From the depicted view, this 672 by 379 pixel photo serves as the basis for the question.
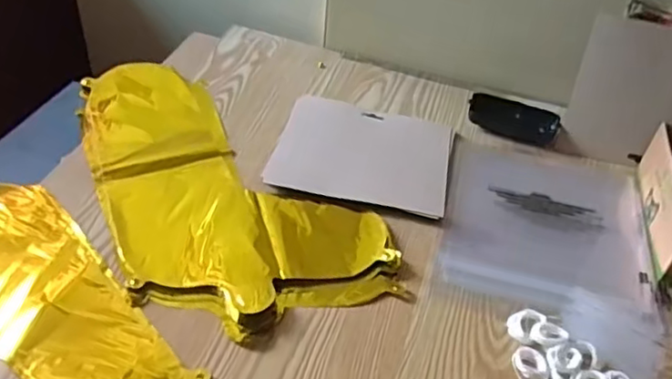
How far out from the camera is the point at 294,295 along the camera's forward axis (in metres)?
0.56

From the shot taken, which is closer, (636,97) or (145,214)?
(145,214)

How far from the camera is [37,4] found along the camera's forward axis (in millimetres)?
1241

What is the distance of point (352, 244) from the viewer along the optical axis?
1.987ft

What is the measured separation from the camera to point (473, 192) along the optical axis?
0.69 m

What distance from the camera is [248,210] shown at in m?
0.64

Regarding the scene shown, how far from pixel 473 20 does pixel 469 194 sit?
0.735 feet

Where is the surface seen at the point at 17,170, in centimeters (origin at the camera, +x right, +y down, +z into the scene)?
(-37.8, -2.2, 73.4)

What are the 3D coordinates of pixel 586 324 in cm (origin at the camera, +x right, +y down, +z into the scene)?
(22.7, 12.3, 56.0)

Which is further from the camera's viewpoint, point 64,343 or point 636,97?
point 636,97

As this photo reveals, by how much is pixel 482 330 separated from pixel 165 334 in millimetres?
276

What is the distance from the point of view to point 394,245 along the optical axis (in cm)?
61.3

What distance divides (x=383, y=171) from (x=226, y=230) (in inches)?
7.72

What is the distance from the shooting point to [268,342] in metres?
0.52

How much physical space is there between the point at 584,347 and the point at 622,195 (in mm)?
255

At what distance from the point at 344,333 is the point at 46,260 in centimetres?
27.9

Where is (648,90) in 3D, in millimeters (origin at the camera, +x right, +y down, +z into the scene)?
(360, -114, 711)

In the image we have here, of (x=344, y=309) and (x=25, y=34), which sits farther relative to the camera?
(x=25, y=34)

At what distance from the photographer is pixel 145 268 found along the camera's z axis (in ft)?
1.85

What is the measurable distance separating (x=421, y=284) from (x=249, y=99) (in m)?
0.35

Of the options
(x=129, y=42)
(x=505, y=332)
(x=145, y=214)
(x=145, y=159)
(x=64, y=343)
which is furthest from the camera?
(x=129, y=42)

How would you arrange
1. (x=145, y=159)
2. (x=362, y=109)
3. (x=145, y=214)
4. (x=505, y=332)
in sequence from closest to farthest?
1. (x=505, y=332)
2. (x=145, y=214)
3. (x=145, y=159)
4. (x=362, y=109)

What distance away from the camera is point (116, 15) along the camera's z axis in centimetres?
113.8
